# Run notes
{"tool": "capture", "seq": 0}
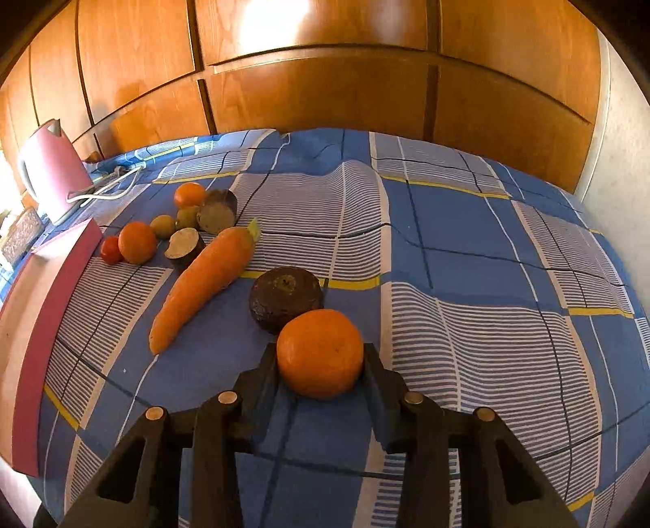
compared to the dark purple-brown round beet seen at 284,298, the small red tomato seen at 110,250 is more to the left in this shot.
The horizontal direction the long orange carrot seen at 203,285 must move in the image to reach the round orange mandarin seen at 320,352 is right.
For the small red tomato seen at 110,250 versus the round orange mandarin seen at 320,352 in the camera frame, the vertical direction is up.
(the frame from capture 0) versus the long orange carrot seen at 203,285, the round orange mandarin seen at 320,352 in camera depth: closer
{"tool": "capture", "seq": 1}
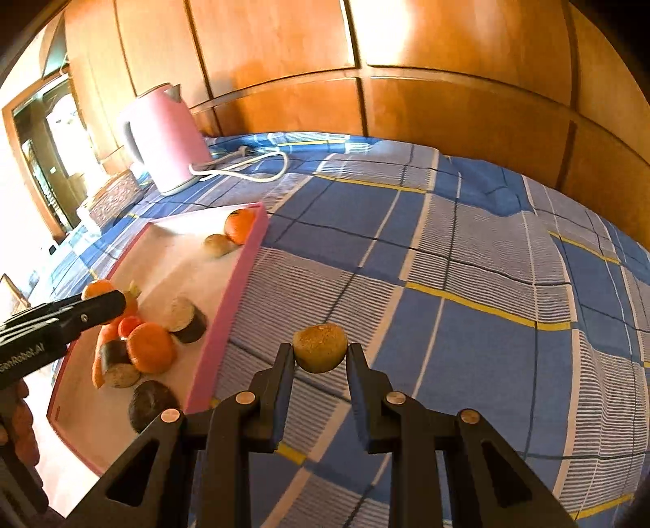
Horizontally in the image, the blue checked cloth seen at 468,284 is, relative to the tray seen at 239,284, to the right.
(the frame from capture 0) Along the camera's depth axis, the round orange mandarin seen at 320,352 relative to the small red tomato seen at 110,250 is closer.
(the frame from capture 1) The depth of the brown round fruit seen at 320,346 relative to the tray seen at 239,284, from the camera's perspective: closer.
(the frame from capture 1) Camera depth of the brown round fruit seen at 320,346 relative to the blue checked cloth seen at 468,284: closer.
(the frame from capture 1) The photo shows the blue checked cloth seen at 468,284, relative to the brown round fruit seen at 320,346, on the right.
